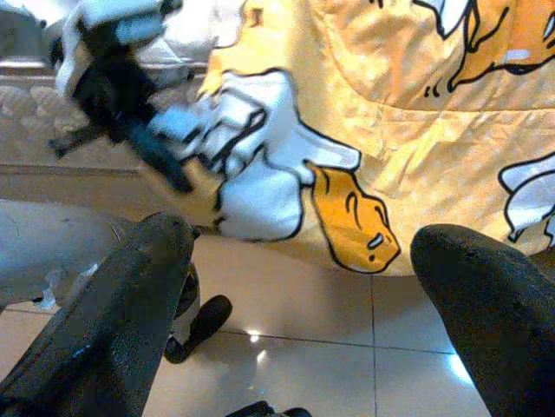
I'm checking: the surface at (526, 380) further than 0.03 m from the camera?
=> yes
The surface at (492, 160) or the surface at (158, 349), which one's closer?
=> the surface at (158, 349)
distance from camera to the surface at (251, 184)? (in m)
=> 0.30 m
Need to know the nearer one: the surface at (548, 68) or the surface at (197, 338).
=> the surface at (548, 68)
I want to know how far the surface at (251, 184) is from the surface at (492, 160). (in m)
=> 0.35 m
